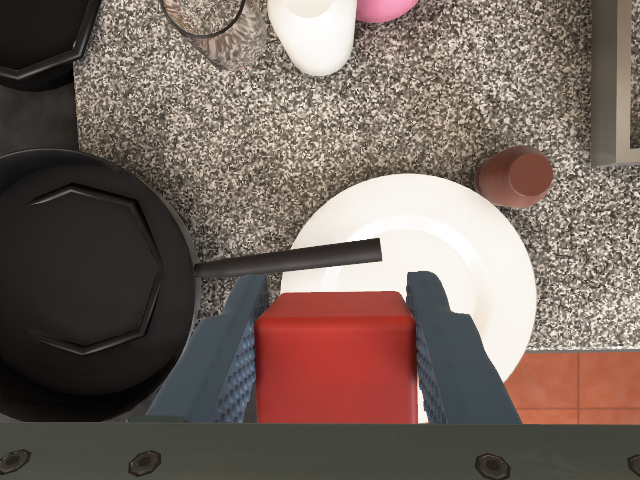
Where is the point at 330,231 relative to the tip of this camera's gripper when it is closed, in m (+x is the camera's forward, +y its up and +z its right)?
(0.309, 0.029, 0.005)

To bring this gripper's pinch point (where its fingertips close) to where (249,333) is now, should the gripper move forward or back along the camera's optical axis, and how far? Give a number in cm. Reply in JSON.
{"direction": "back", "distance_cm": 3.0}

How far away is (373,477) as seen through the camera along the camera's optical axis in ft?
0.21

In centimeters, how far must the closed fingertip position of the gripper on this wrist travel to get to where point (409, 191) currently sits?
31.9

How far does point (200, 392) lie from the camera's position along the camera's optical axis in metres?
0.10

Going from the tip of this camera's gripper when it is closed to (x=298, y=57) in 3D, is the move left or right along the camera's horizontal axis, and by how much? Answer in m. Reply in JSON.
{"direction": "left", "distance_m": 0.026}

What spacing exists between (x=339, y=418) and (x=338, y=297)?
4.4 cm

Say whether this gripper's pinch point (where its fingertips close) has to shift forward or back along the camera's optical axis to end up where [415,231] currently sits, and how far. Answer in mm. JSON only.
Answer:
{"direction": "forward", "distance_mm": 313}

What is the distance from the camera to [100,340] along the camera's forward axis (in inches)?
19.89

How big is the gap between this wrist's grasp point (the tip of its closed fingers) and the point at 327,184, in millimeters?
331

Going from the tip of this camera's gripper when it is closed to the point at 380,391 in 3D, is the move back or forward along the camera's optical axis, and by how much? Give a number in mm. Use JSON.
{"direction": "back", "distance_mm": 31}

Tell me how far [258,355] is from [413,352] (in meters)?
0.04

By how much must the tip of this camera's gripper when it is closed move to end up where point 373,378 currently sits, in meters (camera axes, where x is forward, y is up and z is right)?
(-0.031, -0.019, 0.009)

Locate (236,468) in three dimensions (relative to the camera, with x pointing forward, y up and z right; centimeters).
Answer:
(6.6, -3.3, -1.2)

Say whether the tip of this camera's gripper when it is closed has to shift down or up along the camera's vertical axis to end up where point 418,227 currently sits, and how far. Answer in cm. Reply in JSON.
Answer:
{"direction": "up", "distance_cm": 3.3}

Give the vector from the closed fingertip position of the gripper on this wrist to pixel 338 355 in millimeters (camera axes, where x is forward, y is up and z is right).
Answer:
(-30, -13, -1)

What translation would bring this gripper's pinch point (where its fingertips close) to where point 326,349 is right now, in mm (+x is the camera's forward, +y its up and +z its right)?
(-30, -11, -4)

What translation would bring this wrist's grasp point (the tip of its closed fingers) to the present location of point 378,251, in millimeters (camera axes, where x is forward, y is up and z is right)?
(245, 10, 46)

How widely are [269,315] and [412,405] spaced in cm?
4.9

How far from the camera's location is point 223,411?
105 millimetres
